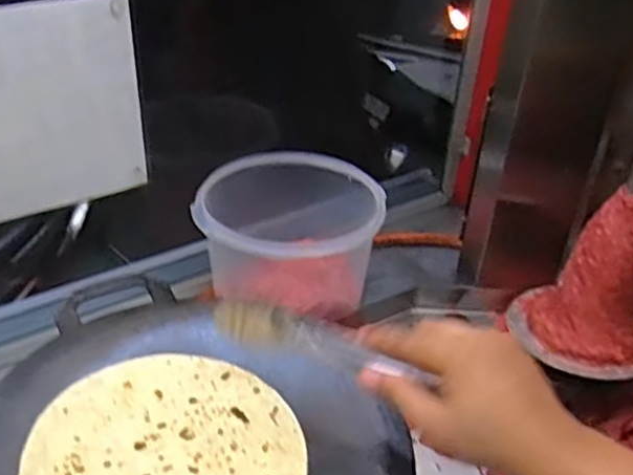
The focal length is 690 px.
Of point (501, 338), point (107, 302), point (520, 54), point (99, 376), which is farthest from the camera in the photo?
point (520, 54)

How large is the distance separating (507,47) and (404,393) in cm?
40.8

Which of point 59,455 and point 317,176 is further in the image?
point 317,176

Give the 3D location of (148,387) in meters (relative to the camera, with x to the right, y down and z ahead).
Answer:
(-0.142, 0.126, 0.568)

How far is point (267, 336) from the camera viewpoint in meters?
0.513

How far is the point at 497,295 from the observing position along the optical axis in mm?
894

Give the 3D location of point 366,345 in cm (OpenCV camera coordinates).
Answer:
(3.6, 7.9, 50.1)

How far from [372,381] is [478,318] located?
0.409 metres

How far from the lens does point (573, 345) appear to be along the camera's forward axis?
63.0 cm

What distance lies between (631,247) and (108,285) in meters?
0.463

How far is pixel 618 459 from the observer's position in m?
0.418

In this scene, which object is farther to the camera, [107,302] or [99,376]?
[107,302]

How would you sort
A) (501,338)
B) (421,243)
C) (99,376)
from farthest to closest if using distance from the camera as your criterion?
(421,243), (99,376), (501,338)

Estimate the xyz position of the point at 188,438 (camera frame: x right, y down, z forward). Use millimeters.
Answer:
(-101, 159, 532)

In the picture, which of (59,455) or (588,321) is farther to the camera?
(588,321)

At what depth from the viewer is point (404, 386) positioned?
46.4 centimetres

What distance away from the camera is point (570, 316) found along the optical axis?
637 mm

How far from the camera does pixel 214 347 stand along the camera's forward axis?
23.92 inches

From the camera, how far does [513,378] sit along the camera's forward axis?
16.95 inches

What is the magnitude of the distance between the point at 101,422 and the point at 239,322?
14.1 centimetres

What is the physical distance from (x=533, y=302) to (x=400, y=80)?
212.6cm

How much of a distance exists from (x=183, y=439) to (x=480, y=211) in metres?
0.454

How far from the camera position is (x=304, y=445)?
52.5 cm
